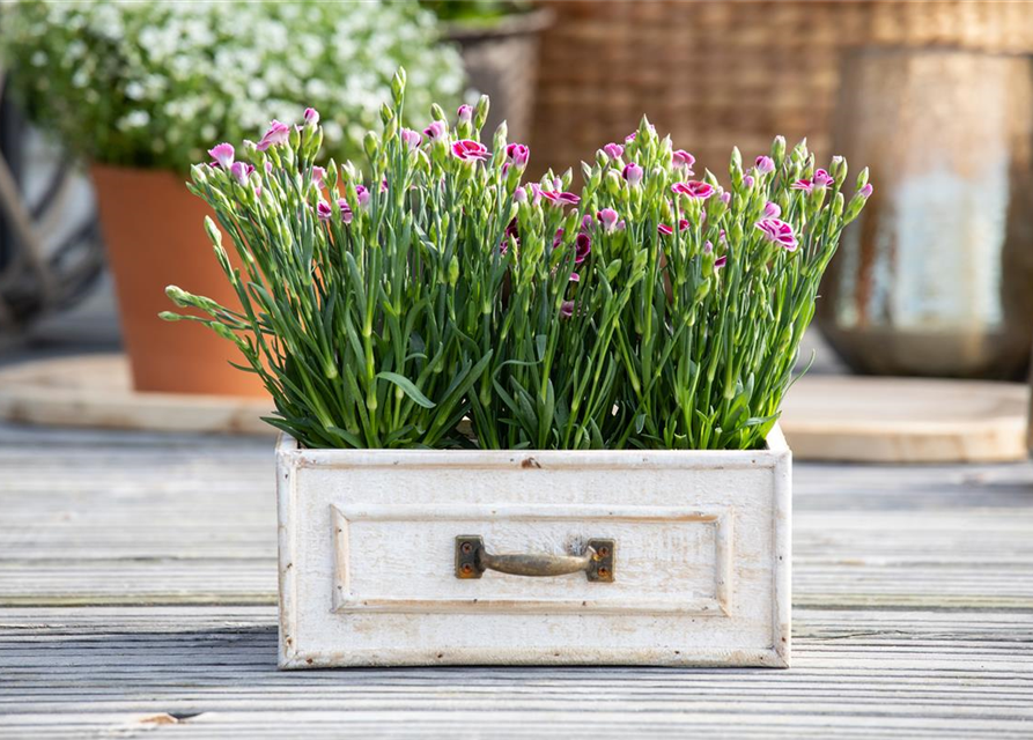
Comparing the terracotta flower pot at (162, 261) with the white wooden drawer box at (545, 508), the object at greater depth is the terracotta flower pot.
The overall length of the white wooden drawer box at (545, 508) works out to 22 cm.
